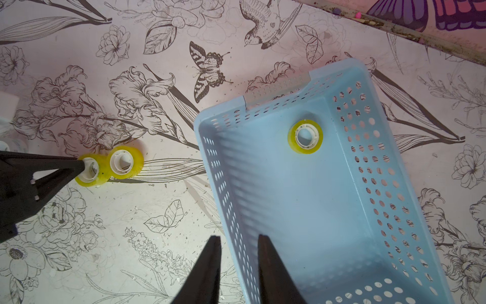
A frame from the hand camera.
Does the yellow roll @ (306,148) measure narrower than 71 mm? yes
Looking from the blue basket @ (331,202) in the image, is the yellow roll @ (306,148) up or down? up
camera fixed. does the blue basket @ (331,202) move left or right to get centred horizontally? left
